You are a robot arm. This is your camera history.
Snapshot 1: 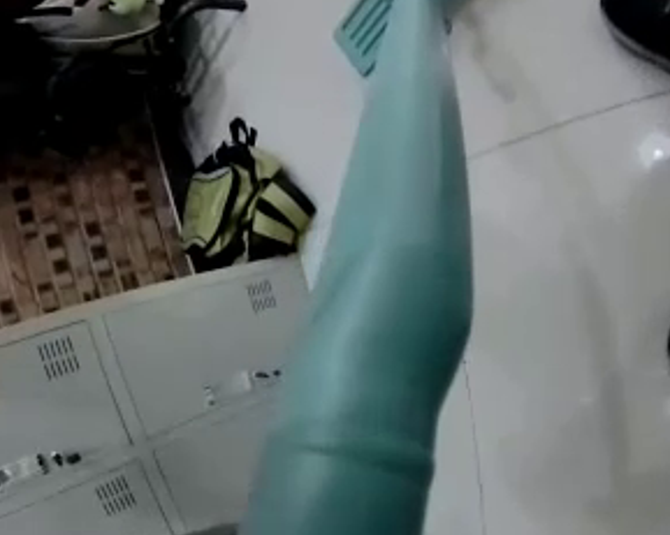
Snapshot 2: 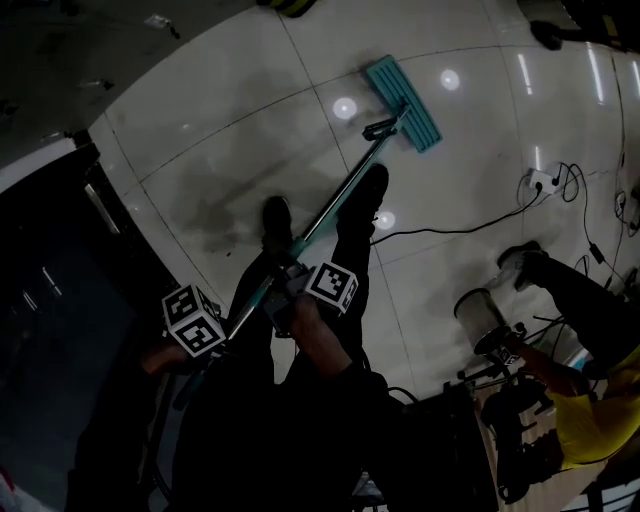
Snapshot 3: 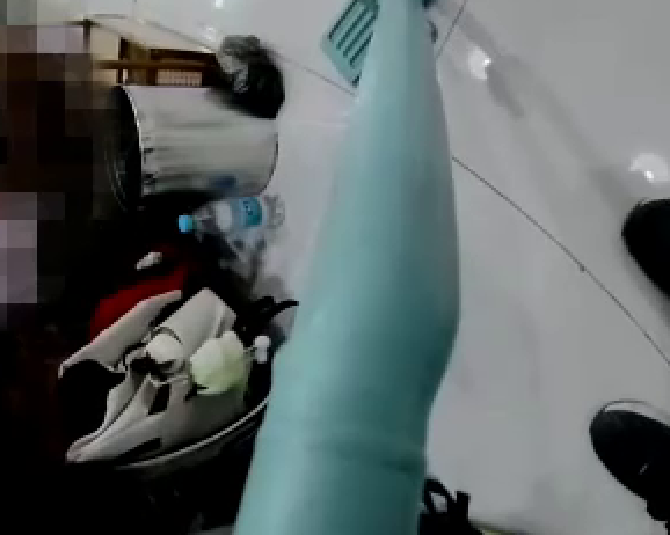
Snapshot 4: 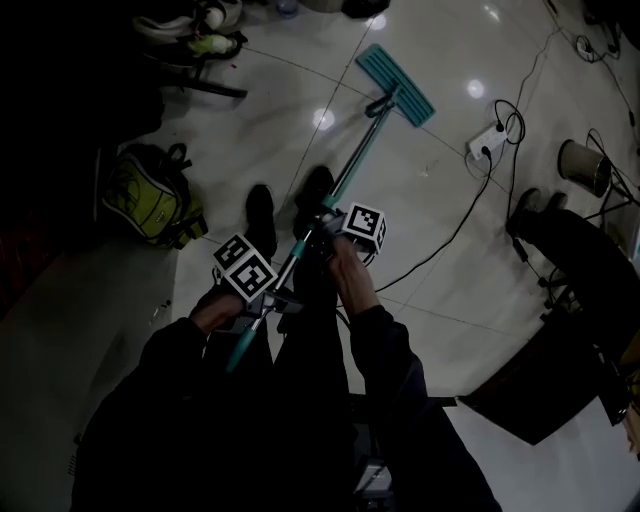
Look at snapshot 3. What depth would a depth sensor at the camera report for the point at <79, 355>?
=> ~46.6 centimetres
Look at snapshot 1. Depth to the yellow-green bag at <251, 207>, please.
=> ~75.5 centimetres
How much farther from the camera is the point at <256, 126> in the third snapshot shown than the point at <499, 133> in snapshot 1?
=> 18.5 centimetres
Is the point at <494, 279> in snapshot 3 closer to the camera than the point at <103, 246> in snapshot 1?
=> yes
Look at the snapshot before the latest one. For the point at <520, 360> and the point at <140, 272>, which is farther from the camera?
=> the point at <140, 272>
